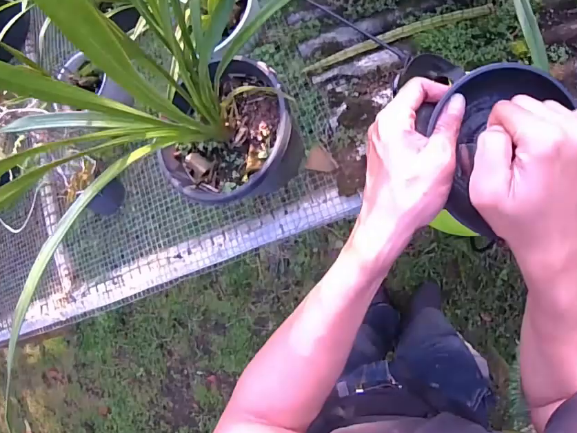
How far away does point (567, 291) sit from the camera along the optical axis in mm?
266

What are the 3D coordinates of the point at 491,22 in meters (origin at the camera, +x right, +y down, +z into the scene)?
(0.368, -0.355, 0.655)

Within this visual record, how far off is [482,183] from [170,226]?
0.67m

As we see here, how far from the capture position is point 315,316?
13.81 inches

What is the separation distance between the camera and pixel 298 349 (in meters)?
0.36

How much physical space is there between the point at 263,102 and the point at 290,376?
1.393 ft

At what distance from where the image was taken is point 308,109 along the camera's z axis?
29.05 inches

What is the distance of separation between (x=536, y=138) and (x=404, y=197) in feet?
0.35

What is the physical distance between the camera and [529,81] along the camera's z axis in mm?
296

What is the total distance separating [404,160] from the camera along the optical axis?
0.30m

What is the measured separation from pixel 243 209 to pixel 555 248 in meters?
0.59

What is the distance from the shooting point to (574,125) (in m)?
0.21

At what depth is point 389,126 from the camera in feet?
1.01

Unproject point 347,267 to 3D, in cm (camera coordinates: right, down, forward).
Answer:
(4.6, 4.0, 32.9)

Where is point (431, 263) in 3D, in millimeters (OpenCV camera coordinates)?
(462, 158, 1328)

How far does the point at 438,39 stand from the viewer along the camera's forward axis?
2.201ft
